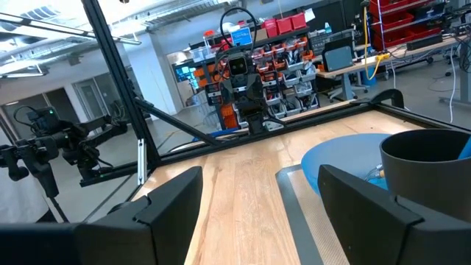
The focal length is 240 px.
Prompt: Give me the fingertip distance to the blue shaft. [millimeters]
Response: 197

